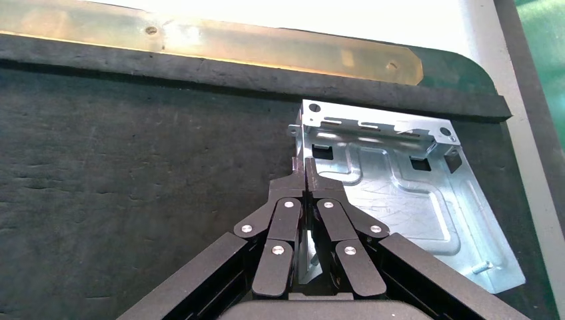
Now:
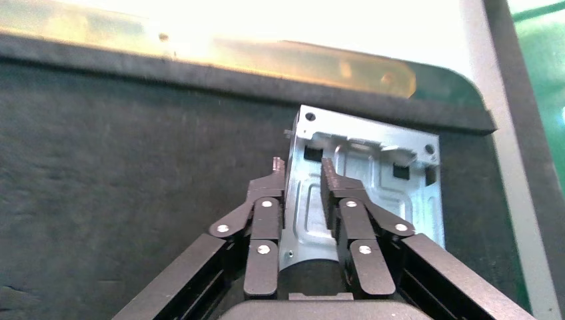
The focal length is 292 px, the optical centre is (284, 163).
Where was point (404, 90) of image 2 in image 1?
[410, 77]
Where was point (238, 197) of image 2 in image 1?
[237, 200]
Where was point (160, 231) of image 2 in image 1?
[154, 241]
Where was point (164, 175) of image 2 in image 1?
[156, 179]
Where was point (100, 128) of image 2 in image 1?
[84, 131]
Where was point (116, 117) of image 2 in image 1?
[102, 118]
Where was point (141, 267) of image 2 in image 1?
[134, 280]
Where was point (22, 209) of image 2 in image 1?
[1, 222]
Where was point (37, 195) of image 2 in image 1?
[18, 206]
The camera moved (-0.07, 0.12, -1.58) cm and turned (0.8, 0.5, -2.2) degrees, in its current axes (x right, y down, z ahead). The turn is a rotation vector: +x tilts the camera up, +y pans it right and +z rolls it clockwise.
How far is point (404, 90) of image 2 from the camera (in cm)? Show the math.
Same point in image 1: (410, 77)
Lens distortion: small
Without the rotation = (410, 77) rotated by (-0.8, -0.5, 2.2) degrees = (410, 87)
Shift in x = 410 − 404 = 6 px, too small to triangulate
Depth ≈ 24.7 cm
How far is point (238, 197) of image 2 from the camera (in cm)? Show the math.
Same point in image 1: (237, 200)
Lens distortion: small
Without the rotation = (237, 200) rotated by (-0.8, -0.5, 2.2) degrees = (233, 202)
Shift in x = 233 − 238 = -5 px, too small to triangulate
Depth ≈ 19.5 cm
